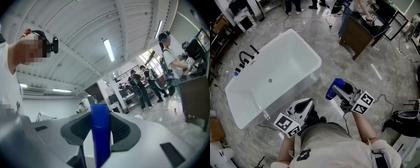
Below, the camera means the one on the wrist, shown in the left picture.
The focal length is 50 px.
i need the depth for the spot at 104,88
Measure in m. 4.357 metres from the camera.
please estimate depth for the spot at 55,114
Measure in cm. About 220.2 centimetres.
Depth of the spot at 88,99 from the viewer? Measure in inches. Its depth is about 151.6 inches.
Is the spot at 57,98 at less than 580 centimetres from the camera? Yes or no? yes
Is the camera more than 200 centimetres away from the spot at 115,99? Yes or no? yes
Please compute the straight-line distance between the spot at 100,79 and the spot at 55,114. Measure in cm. About 366.7 centimetres apart.
